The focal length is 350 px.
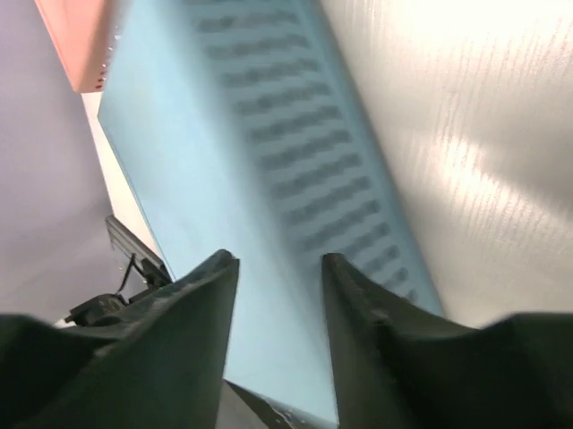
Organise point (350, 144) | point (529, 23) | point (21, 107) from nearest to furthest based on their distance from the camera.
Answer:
point (529, 23), point (350, 144), point (21, 107)

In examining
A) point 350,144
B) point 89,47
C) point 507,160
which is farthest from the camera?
point 89,47

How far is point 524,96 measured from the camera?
5.92 inches

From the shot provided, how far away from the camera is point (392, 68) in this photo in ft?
0.61

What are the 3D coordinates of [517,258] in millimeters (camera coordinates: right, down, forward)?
(120, 22, 179)

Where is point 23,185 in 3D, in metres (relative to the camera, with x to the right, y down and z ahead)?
(-0.491, -0.057, 0.655)

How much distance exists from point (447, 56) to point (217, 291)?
0.15m

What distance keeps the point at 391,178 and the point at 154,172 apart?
156 mm

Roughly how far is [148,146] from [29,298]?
71.1cm

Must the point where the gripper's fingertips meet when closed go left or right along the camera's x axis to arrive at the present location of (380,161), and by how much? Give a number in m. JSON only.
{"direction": "right", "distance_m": 0.059}

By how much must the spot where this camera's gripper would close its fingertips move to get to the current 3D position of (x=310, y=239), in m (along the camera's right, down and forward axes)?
(0.015, -0.007, 0.026)

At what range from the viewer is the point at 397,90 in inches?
7.39

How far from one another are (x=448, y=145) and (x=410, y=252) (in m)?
0.07

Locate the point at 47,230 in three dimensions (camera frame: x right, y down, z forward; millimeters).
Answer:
(-486, 30, 715)

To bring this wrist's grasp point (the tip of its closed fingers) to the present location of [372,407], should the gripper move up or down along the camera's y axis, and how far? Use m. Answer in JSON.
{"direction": "down", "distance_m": 0.020}

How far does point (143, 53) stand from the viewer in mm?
189

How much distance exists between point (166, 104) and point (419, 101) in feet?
0.45

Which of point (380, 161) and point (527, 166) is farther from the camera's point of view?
point (380, 161)

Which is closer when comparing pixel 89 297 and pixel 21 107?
pixel 21 107

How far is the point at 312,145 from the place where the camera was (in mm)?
183

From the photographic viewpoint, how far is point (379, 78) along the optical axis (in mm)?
192

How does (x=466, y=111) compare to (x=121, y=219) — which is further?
(x=121, y=219)

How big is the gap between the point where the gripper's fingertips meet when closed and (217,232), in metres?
0.07

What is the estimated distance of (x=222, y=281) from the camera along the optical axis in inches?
4.27

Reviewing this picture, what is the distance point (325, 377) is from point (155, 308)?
0.430 ft

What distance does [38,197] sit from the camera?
68.1 cm

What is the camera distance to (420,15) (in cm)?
16.6
